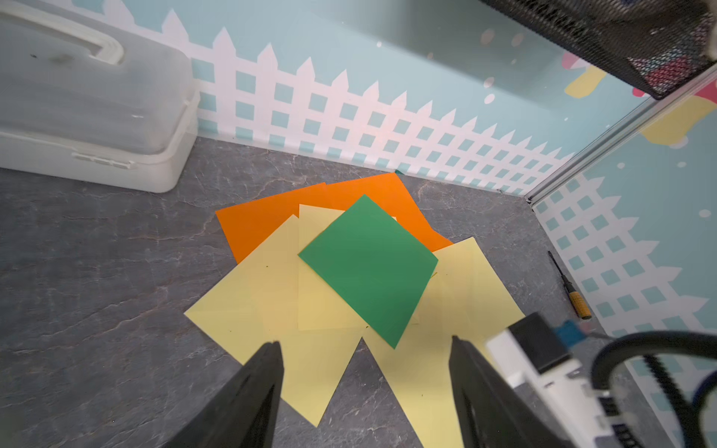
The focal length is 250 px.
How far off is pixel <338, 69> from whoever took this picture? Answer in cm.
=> Its depth is about 42.7cm.
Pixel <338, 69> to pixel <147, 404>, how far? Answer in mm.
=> About 477mm, straight-line.
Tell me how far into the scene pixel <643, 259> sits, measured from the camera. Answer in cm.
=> Its depth is about 57.5cm.
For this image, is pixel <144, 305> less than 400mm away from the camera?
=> yes
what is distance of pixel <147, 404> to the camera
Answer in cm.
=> Looks like 24.3cm.
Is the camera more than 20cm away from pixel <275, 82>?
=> yes
